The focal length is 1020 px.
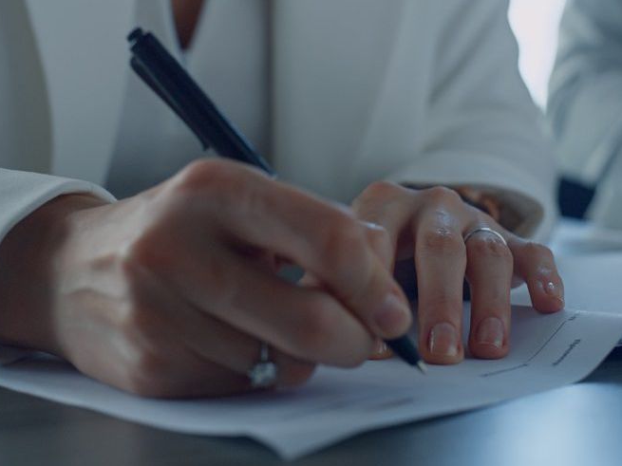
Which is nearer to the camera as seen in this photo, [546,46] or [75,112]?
[75,112]

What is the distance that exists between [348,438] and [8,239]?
0.18 metres

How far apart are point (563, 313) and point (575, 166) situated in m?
1.14

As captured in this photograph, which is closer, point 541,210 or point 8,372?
point 8,372

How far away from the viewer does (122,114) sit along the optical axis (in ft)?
2.54

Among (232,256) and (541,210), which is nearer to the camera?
(232,256)

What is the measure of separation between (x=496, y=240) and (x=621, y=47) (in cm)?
130

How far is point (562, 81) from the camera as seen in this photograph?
1636mm

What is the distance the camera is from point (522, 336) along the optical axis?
1.50ft

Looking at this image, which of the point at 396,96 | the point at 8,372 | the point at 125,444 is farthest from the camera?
the point at 396,96

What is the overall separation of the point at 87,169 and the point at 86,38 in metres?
0.09

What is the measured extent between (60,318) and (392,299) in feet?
0.44

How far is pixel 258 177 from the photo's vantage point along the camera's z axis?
324 mm

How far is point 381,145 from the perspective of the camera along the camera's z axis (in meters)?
0.86

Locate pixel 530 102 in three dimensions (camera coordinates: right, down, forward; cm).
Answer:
(20, -12, 94)

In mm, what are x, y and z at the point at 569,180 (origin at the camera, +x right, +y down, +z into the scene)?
(472, -95, 1844)

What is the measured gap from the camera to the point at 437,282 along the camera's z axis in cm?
44

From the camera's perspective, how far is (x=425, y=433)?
33 centimetres

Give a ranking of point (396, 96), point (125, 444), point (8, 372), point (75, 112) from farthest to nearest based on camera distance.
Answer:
1. point (396, 96)
2. point (75, 112)
3. point (8, 372)
4. point (125, 444)

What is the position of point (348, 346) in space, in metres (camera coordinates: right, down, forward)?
(0.01, 0.04, 0.33)

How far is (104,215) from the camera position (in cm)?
38

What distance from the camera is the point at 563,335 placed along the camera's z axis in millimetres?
451

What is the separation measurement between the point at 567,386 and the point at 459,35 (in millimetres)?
593
